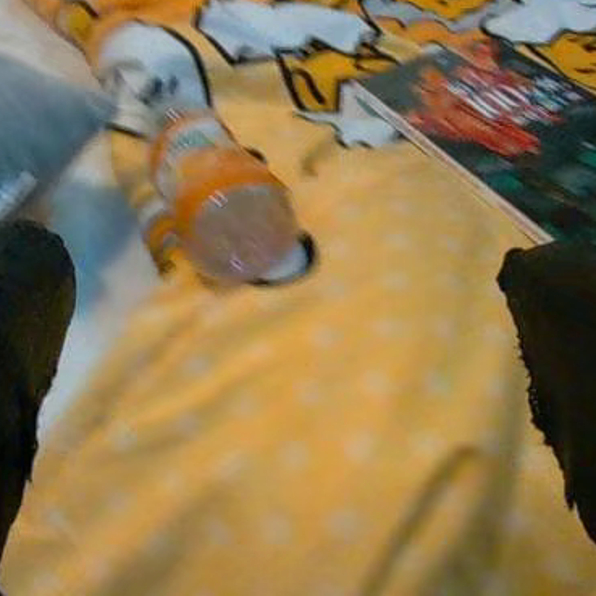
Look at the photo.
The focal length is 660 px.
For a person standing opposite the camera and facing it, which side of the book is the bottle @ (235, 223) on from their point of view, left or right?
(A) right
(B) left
A
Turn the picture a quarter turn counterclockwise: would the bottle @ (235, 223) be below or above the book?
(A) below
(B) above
A
